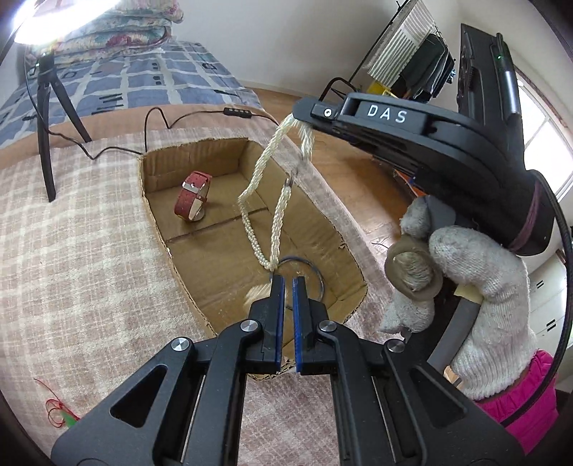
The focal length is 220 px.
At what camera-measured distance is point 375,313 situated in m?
0.29

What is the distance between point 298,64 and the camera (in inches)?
58.89

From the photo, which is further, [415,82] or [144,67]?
[415,82]

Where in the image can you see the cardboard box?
[158,222]

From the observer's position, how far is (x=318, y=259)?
0.28 meters

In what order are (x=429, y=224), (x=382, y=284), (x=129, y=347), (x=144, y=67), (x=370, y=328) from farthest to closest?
1. (x=144, y=67)
2. (x=382, y=284)
3. (x=370, y=328)
4. (x=129, y=347)
5. (x=429, y=224)

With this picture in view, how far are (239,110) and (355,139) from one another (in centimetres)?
41.6

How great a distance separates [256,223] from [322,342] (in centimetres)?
23.2

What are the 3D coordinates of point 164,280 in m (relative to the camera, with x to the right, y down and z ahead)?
(-0.127, 0.057, 0.200)

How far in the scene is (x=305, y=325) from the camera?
0.08m

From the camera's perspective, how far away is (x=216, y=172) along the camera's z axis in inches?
12.14

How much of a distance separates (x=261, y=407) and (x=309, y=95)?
88.11 inches

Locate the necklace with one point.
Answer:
(267, 201)

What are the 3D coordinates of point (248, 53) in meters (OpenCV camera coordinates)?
(-0.282, -1.258, 1.229)

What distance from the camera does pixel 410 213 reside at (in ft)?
0.36

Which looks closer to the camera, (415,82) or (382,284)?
(382,284)

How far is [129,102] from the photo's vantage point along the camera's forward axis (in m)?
0.36

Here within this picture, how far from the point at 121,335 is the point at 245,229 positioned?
19.5 cm

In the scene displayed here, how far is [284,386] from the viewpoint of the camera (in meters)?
0.19

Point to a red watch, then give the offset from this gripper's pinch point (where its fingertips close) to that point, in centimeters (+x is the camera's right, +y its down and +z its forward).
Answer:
[192,195], offset (-9.6, -6.6, 7.9)
